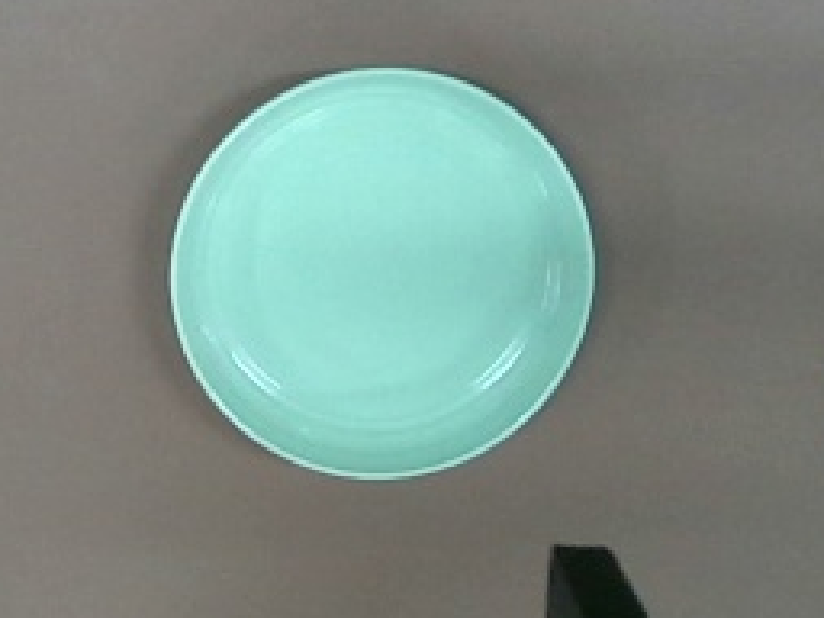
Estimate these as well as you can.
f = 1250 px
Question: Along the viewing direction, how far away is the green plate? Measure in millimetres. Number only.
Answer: 611

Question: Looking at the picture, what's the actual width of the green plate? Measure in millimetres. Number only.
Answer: 201

